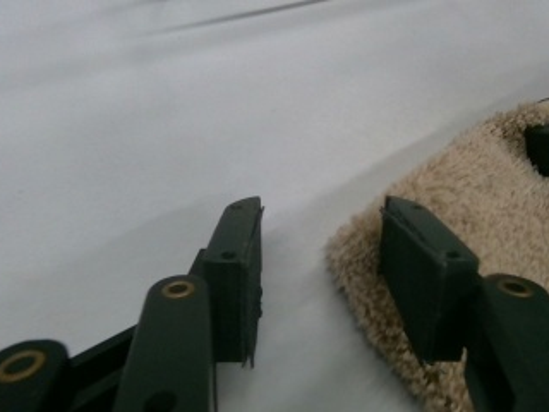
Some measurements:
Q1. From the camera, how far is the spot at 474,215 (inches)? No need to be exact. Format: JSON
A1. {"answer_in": 5}

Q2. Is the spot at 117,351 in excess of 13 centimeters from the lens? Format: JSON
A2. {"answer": false}

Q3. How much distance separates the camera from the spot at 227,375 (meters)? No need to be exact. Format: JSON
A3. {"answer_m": 0.10}

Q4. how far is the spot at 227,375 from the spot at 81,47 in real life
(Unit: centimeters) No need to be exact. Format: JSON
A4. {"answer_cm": 13}

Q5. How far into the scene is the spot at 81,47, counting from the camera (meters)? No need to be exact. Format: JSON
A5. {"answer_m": 0.15}

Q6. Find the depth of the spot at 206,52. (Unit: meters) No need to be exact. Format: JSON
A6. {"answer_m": 0.16}

